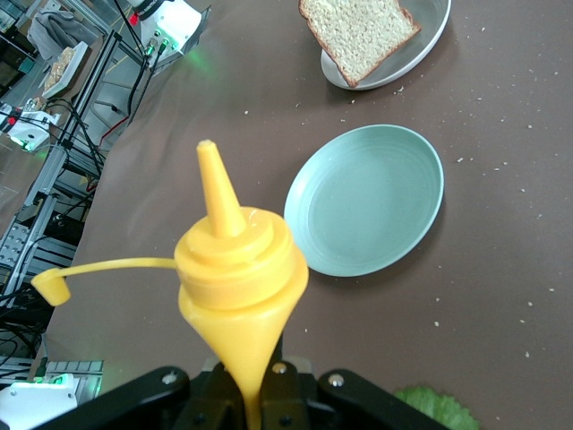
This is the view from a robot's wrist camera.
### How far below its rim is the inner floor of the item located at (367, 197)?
2 cm

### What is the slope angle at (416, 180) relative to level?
15°

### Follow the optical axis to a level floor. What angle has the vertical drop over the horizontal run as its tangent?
45°

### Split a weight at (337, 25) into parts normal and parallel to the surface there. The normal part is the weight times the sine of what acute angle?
49°

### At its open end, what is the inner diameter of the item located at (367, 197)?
18 cm

